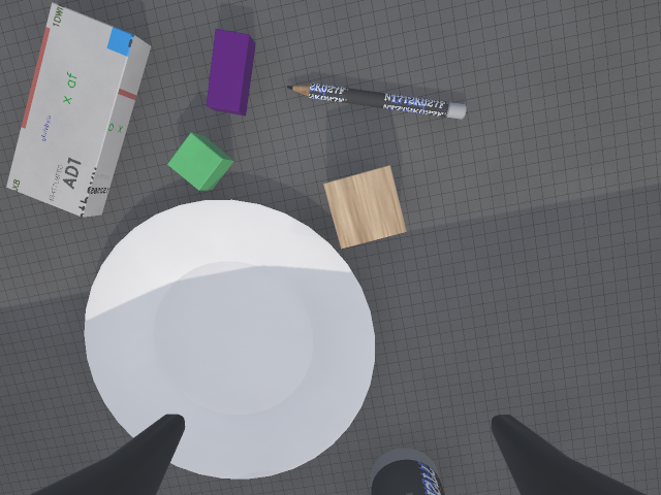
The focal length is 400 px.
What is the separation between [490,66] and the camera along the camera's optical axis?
29.5 cm

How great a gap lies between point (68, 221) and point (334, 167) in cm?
22.2

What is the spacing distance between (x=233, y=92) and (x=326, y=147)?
7.8 cm

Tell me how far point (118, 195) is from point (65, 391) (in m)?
0.183

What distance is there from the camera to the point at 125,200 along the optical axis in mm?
326

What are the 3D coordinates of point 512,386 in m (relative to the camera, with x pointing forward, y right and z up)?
(0.333, 0.151, -0.115)

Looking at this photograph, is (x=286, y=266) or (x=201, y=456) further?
(x=201, y=456)

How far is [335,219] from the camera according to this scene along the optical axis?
27.3 cm

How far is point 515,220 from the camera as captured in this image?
31.2 centimetres

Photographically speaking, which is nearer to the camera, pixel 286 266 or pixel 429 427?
pixel 286 266

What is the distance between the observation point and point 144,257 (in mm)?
318

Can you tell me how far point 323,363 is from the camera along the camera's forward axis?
0.331 metres

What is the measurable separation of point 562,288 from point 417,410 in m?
0.154

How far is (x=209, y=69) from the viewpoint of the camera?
0.306 m

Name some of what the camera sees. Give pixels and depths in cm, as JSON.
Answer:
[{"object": "cube", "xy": [200, 162], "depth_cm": 28.8}, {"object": "pen", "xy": [382, 100], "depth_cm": 29.3}, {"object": "block", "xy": [365, 206], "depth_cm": 27.1}, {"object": "box", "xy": [77, 111], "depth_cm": 29.1}, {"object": "plate", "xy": [230, 336], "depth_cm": 33.5}]

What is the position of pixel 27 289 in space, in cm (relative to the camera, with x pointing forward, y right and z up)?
(34.2, -25.7, -3.6)

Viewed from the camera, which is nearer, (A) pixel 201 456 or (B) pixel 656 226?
(B) pixel 656 226

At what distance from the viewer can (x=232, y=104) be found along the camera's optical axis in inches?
11.39
